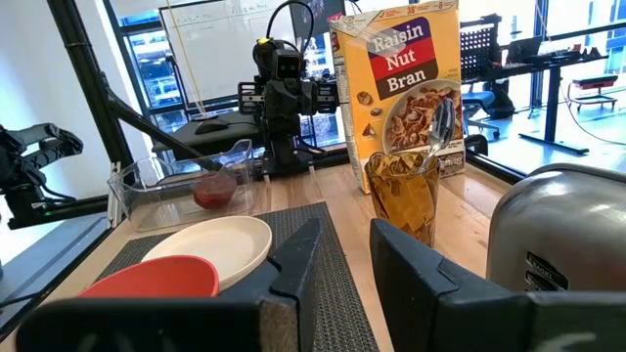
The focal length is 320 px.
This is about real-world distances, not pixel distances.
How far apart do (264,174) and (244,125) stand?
44.3cm

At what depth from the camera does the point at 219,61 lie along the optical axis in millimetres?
3280

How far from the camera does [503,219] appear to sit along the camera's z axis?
16.4 cm

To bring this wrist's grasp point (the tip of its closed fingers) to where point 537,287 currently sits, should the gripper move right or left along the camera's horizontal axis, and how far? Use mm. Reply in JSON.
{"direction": "right", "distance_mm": 91}

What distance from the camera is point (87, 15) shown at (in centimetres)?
296.7

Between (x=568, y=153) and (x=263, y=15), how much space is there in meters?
3.23

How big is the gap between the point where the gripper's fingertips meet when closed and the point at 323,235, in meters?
0.38

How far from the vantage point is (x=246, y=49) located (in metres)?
3.27

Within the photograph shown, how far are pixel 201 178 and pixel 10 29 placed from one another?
348.3cm

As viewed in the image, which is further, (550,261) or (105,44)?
(105,44)

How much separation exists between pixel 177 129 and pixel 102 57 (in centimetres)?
249.7

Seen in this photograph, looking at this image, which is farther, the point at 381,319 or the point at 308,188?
the point at 308,188

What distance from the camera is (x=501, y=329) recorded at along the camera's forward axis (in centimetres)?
4.1

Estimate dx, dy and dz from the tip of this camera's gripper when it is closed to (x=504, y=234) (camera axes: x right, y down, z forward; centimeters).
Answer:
(8.6, 1.2, 5.5)

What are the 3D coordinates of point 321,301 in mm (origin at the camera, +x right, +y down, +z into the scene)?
(3, 139, 350)

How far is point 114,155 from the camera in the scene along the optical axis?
70.0 cm

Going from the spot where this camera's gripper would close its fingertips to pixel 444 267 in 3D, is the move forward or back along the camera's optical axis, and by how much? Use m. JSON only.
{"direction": "back", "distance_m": 0.040}

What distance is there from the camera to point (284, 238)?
0.49m

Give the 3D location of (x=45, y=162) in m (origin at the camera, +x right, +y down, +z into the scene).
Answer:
(-0.628, -0.031, 0.721)

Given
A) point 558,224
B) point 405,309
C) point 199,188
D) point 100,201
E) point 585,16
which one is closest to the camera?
point 405,309

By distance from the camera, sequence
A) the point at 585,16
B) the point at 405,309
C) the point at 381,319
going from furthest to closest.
the point at 585,16
the point at 381,319
the point at 405,309

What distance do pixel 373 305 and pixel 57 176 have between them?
3951 mm

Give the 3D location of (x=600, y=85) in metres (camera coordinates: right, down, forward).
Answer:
(3.255, -1.049, 3.632)

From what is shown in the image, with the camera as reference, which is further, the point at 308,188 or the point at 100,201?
the point at 100,201

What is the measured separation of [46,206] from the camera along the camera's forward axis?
0.76 m

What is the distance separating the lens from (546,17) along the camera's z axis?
10.398 feet

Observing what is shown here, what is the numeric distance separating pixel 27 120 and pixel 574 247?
3969 mm
